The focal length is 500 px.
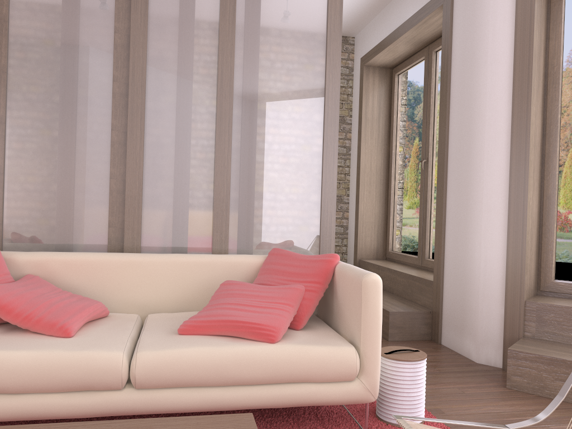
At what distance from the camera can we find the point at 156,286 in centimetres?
280

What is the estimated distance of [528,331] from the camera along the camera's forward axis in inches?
129

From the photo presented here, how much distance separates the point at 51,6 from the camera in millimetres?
2990

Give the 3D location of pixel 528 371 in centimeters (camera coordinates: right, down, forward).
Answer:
(143, 92, 291)

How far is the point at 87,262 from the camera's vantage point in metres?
2.72

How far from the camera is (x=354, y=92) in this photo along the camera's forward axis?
20.3 feet

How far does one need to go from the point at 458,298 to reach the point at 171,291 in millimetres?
2172

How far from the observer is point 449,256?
3886 millimetres

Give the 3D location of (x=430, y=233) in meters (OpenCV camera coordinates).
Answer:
(1.42, 0.19, 4.88)

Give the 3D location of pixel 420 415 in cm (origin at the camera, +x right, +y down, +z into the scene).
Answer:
(65, 97, 240)

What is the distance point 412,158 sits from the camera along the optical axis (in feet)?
17.4

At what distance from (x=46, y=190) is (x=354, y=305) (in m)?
1.98

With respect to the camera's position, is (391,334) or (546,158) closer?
(546,158)

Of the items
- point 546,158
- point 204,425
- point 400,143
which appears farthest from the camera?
point 400,143

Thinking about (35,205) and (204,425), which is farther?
(35,205)

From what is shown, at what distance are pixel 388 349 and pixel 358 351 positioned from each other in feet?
1.02

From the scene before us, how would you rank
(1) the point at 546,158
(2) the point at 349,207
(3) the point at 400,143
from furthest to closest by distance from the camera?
(2) the point at 349,207, (3) the point at 400,143, (1) the point at 546,158

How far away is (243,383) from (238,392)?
0.05 metres

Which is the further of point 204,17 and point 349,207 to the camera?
point 349,207

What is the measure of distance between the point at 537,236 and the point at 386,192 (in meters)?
2.47

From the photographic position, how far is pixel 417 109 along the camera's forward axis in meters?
5.23

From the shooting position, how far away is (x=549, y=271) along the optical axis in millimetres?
3516

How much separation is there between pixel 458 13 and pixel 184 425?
365cm
